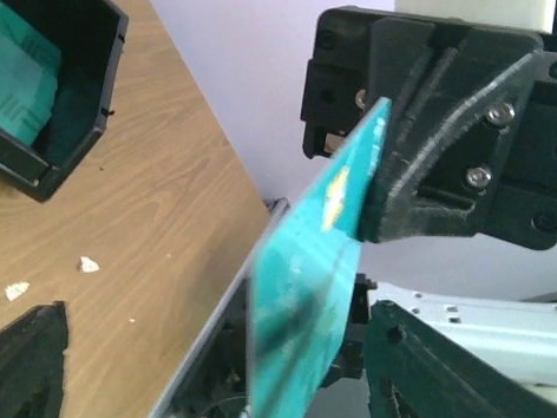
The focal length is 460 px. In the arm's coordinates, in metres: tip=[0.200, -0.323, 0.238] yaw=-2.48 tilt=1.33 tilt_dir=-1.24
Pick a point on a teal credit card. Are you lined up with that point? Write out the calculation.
Teal credit card: at (305, 266)
Where the gripper would land if lowered vertically: (214, 331)
Offset right in the image ≈ -0.005 m (measured in the arm's xy plane; from this camera angle, the point appears right of the landing spot)
Offset up in the image ≈ 0.005 m
Image right, in the arm's axes = (cos(yaw), sin(yaw)) = (cos(-2.48), sin(-2.48)) = (-0.789, -0.614)
Image up, in the arm's axes = (-sin(yaw), cos(yaw)) = (0.614, -0.789)
Move = offset right × image right + offset up × image up = -0.005 × (-0.789, -0.614) + 0.005 × (0.614, -0.789) = (0.007, -0.001) m
Target = tip + move = (0.200, -0.323) + (0.007, -0.001) = (0.207, -0.324) m
Length of the move = √(0.007² + (-0.001)²) = 0.007 m
Lined up (within 0.02 m)? 0.007 < 0.02, so yes
